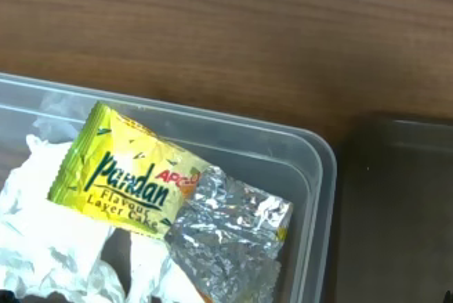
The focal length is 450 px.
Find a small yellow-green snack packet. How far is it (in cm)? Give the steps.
Position in the image: (126, 180)
Opposite edges: (71, 149), (178, 208)
Size in pixels = √((178 − 71)² + (208 − 149)²) = 122 px
Physical size ≈ 6.4 cm
Distance = focal length × physical size / size in pixels = 450 × 6.4 / 122 = 23.6 cm
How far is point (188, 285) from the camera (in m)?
0.262
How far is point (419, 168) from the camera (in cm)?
31.1
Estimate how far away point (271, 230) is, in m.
0.247
